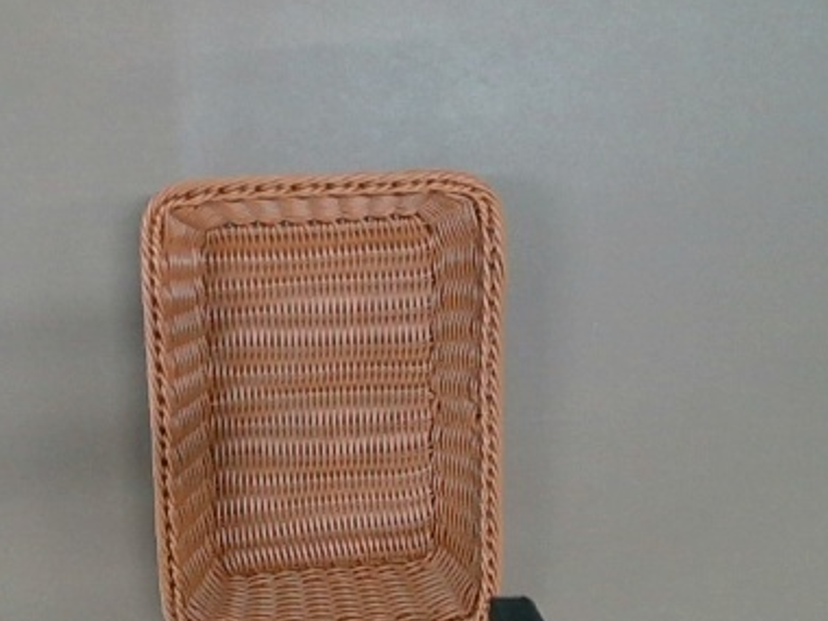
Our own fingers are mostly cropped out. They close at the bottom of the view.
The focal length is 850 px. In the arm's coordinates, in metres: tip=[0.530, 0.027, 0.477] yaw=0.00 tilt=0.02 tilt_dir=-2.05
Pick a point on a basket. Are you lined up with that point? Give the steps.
Basket: at (325, 181)
Going straight down, the gripper lands at: (283, 301)
Error right in the image ≈ 0.030 m
Error up in the image ≈ 0.088 m
Image right, in the arm's axes = (cos(yaw), sin(yaw)) = (cos(0.00), sin(0.00)) = (1.000, 0.000)
Image up, in the arm's axes = (-sin(yaw), cos(yaw)) = (0.000, 1.000)
Move = error right × image right + error up × image up = 0.030 × (1.000, 0.000) + 0.088 × (0.000, 1.000) = (0.030, 0.088) m
Goal = tip + move = (0.530, 0.027) + (0.030, 0.088) = (0.560, 0.115) m
Length of the move = √(0.030² + 0.088²) = 0.093 m
Lined up (within 0.02 m)? 0.093 ≥ 0.02, so no
